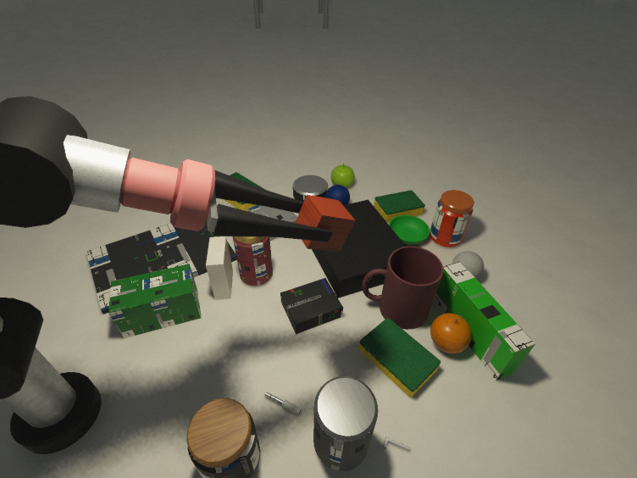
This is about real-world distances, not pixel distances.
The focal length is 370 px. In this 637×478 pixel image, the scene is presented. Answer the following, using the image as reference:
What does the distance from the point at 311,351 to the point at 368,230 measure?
267 mm

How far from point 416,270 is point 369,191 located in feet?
1.095

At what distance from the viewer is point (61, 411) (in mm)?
481

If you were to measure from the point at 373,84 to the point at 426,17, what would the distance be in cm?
127.1

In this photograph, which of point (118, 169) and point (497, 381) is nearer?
point (118, 169)

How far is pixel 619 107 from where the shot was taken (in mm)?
1343

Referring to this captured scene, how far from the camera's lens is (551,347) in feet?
2.009

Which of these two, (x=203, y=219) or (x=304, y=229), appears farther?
(x=304, y=229)

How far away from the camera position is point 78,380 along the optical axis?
525 mm

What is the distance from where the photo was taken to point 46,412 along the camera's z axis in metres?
0.463

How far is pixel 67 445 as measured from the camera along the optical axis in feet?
1.601

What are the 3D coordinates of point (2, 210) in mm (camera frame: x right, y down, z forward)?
(-239, -22, 283)

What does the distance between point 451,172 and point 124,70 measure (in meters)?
1.376

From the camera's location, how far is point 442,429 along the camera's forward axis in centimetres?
51.6

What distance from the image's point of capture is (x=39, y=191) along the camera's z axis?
281 mm

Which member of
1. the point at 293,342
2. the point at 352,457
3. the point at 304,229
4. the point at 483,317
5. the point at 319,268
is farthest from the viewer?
the point at 319,268

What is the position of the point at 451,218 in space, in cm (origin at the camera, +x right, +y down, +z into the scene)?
(26.2, -4.1, 72.6)
